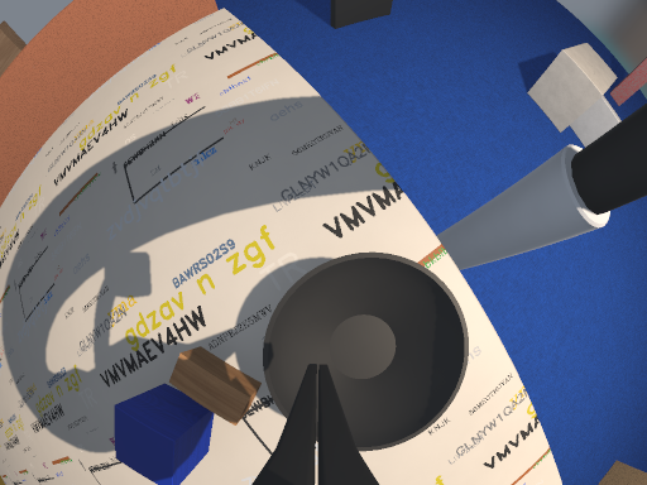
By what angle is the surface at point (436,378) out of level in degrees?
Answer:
About 51 deg.
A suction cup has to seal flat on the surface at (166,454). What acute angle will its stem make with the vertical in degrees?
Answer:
About 1 deg.
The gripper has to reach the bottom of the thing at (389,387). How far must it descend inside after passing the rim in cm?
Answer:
About 3.6 centimetres.
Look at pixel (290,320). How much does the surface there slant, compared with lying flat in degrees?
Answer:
About 54 deg.
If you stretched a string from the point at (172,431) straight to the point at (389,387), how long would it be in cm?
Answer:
About 13.4 centimetres.
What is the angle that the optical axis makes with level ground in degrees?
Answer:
About 78 deg.
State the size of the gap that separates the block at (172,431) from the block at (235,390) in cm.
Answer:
About 1.2 centimetres.
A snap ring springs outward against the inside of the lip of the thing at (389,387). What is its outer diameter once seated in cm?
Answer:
About 10.8 centimetres.
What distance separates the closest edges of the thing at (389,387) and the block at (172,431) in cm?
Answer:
About 5.8 centimetres.
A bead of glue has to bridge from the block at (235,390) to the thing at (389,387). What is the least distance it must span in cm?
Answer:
About 1.8 centimetres.
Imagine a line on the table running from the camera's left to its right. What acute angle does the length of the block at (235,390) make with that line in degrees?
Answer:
About 26 deg.
